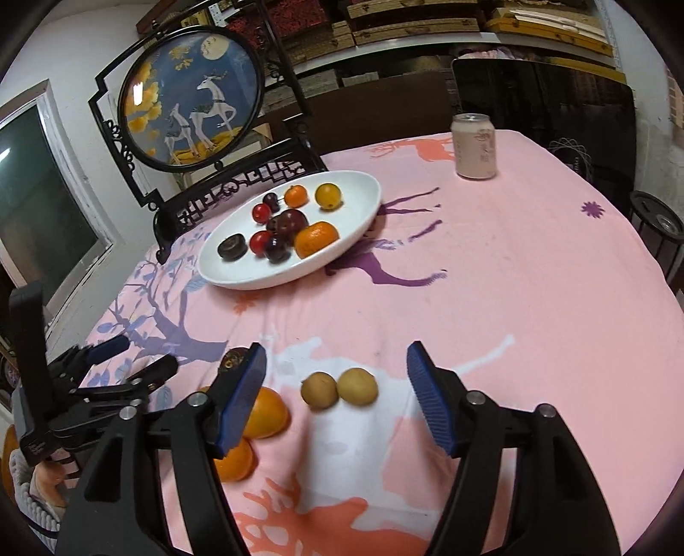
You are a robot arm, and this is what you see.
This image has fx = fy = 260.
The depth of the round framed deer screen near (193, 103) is 352 millimetres.
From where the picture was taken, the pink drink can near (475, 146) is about 283 millimetres away.
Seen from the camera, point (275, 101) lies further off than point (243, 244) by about 696 millimetres.
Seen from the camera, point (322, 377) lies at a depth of 161 millimetres.
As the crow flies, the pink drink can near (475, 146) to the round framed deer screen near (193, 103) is 481 millimetres.
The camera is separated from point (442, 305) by 194 millimetres.
